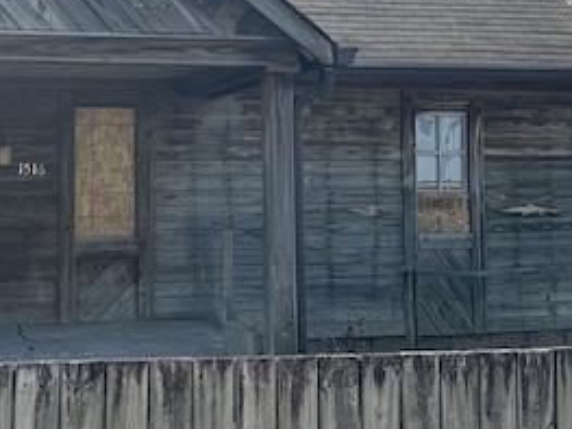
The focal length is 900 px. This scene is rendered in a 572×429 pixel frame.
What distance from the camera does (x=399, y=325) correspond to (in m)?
9.71

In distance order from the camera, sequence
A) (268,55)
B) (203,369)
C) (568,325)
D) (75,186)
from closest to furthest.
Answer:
(203,369)
(268,55)
(75,186)
(568,325)

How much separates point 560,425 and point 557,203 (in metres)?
6.70

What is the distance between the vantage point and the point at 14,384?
3216 mm

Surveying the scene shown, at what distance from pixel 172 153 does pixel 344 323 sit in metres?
2.43

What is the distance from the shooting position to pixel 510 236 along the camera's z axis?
10168mm

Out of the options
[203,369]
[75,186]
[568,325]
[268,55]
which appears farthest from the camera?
[568,325]

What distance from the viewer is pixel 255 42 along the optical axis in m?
6.76

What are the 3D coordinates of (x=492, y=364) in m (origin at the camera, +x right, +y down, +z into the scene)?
(0.80, 0.58, 3.85)

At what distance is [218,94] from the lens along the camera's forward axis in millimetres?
8770

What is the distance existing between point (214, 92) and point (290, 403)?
551 centimetres

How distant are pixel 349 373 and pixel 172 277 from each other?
19.0 ft

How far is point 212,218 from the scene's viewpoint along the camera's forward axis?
9388mm

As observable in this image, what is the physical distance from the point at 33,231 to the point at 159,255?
1.31m

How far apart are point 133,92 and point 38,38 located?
2909 mm

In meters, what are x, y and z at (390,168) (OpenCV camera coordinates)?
(1.06, -0.49, 9.70)

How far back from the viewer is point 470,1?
423 inches

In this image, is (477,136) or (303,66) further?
(477,136)

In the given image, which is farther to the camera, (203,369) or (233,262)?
(233,262)

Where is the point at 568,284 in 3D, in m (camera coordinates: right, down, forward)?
(2.96, 0.70, 10.42)

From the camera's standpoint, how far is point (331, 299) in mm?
9487

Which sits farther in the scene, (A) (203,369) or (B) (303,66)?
(B) (303,66)

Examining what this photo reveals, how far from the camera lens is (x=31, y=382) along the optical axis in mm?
3235
